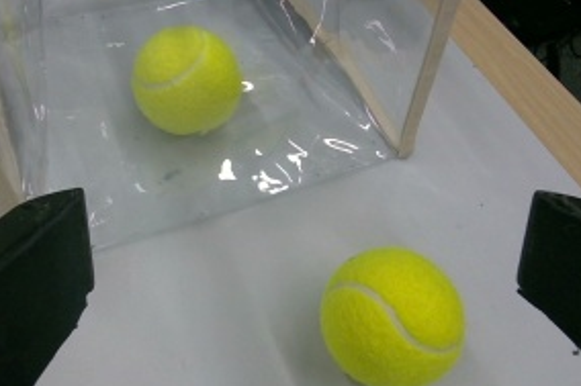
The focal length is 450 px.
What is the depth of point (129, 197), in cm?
26.6
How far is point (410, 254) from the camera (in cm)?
20.7
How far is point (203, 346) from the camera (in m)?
0.23
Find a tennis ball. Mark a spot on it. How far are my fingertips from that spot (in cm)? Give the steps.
Where the fingertips would meet: at (302, 202), depth ≈ 11.2 cm
Tennis ball: at (393, 307), depth ≈ 18.6 cm
Ahead = object depth - fingertip depth = 18.6 - 11.2 = 7.4 cm
Right of the fingertips ≈ 4.4 cm
Down from the fingertips ≈ 4.8 cm
Straight-line distance = √(ahead² + right² + down²) = √(7.4² + 4.4² + 4.8²) = 9.9 cm
